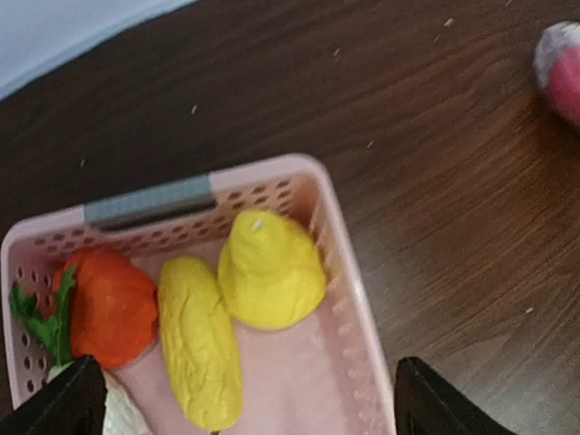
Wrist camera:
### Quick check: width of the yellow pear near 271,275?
6.7cm.

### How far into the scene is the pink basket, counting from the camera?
25.0cm.

